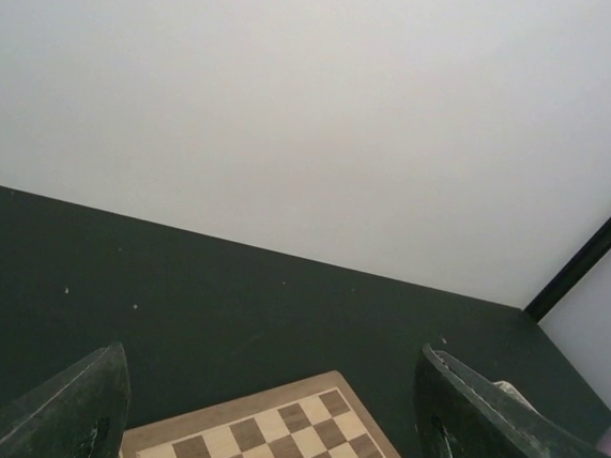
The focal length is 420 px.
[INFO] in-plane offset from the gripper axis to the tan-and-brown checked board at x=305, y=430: 3.4 cm to the right, 32.1 cm down
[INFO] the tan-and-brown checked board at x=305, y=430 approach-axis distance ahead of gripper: 24.1 cm
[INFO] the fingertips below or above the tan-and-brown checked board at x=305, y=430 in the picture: above
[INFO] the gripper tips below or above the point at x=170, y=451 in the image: above
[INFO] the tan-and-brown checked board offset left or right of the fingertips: 3.4 cm to the right
